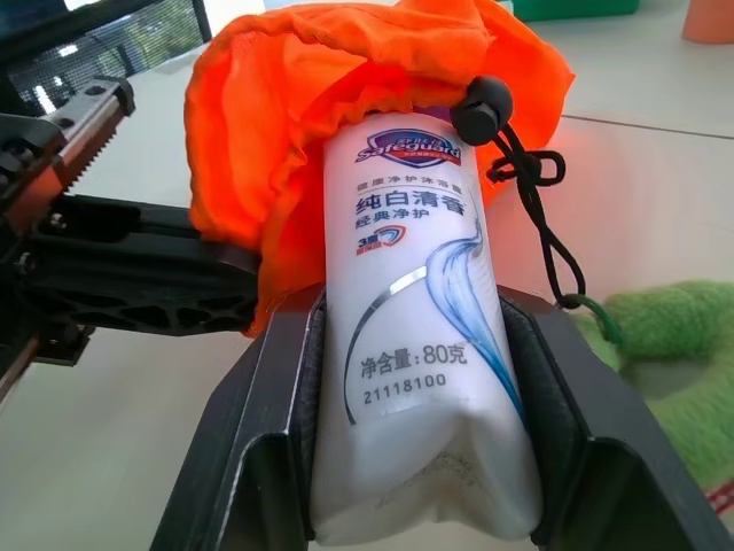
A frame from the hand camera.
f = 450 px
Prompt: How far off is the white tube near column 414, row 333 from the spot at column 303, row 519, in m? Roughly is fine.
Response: It comes to 0.03 m.

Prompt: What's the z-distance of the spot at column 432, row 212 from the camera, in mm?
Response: I'd say 81 mm.

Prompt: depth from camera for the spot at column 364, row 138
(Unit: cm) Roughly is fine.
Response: 10 cm.

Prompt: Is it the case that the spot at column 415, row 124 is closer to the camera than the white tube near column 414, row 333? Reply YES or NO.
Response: NO

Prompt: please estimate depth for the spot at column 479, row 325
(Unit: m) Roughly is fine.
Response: Around 0.07 m.

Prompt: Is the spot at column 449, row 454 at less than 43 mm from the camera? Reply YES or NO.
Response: NO

